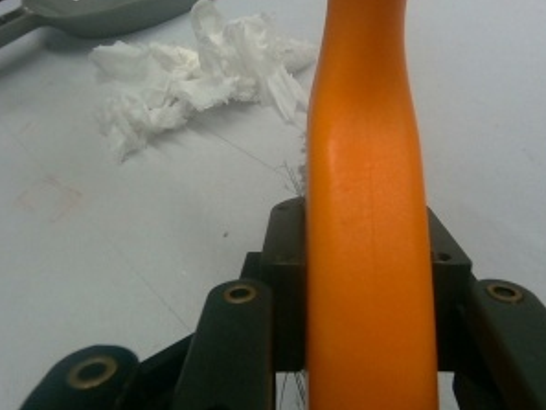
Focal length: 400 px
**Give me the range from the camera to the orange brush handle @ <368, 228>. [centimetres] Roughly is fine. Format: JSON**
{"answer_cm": 7}

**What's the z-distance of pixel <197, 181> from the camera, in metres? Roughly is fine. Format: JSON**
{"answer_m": 0.25}

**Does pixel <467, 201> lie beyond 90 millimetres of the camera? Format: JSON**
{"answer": true}

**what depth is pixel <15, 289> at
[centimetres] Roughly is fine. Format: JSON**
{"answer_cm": 23}

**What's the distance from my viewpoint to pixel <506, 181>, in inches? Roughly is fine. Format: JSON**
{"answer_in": 8}

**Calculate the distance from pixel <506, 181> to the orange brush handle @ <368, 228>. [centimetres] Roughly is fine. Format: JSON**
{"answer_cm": 16}

